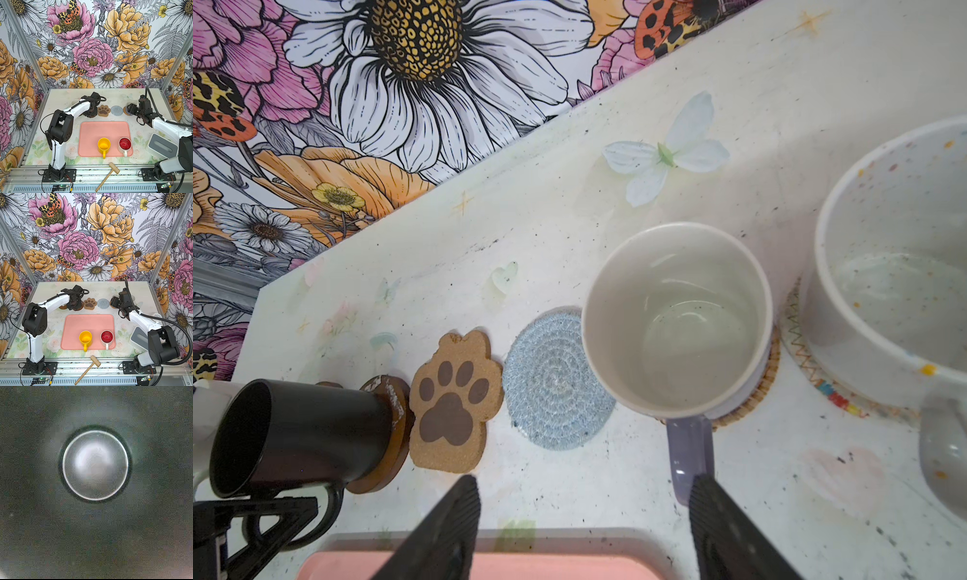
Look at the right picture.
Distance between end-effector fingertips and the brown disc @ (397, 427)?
29.6 cm.
